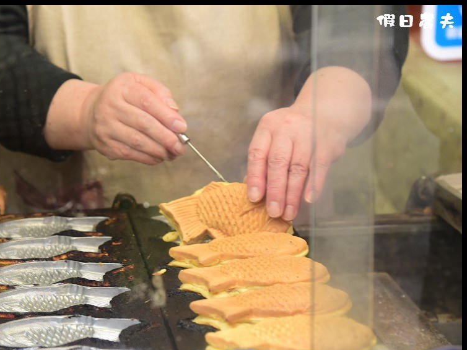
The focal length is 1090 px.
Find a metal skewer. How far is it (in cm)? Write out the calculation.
Position in the image: (200, 155)
Edges: (178, 133), (226, 182)
Size in the image = √((226 − 178)² + (182 − 133)²) = 69 px
Real size ≈ 7.7 cm
Distance from the camera = focal length × real size ÷ size in the image = 1090 × 7.7 ÷ 69 = 121.6 cm
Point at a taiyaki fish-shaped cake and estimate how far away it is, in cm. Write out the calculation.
Position in the image: (299, 341)
Edges: (205, 338), (375, 342)
Size in the image = √((375 − 205)² + (342 − 338)²) = 170 px
Real size ≈ 14.0 cm
Distance from the camera = focal length × real size ÷ size in the image = 1090 × 14.0 ÷ 170 = 89.8 cm
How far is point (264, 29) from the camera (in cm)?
130.6
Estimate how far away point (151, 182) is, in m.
1.288
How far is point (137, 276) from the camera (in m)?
1.097
